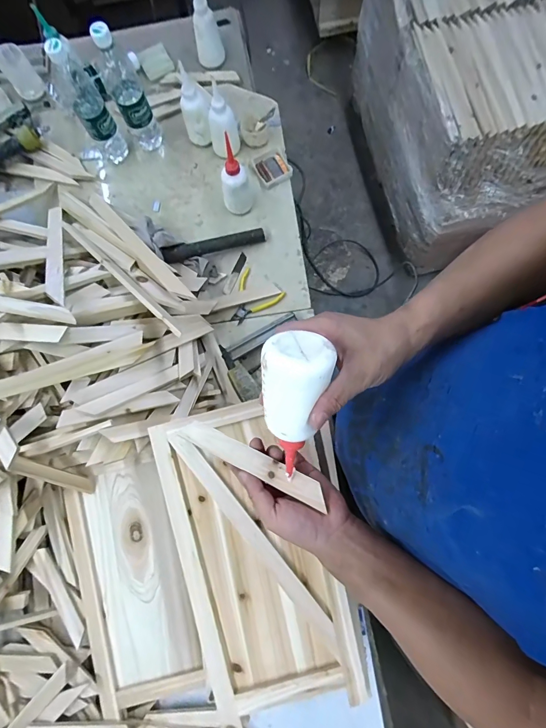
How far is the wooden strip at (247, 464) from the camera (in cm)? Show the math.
Opposite edges: (180, 428), (325, 503)
True span across the view ≈ 19.2 cm
Span in the image = √((325 - 180)² + (503 - 428)²) = 163 px
Focal length ≈ 350 px
Depth = focal length · true span / span in the image = 350 · 19.2 / 163 = 41.2 cm
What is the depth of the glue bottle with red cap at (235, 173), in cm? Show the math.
Opposite edges: (226, 131), (238, 215)
True span across the view ≈ 17.8 cm
Span in the image = √((238 - 226)² + (215 - 131)²) = 85 px
Depth = focal length · true span / span in the image = 350 · 17.8 / 85 = 73.3 cm
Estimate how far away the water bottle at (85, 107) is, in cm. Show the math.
Opposite edges: (46, 39), (119, 163)
True span across the view ≈ 29.5 cm
Span in the image = √((119 - 46)² + (163 - 39)²) = 144 px
Depth = focal length · true span / span in the image = 350 · 29.5 / 144 = 71.7 cm
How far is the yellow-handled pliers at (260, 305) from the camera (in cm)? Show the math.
Opposite edges: (231, 320), (284, 291)
True span across the view ≈ 13.1 cm
Span in the image = √((284 - 231)² + (320 - 291)²) = 60 px
Depth = focal length · true span / span in the image = 350 · 13.1 / 60 = 76.4 cm
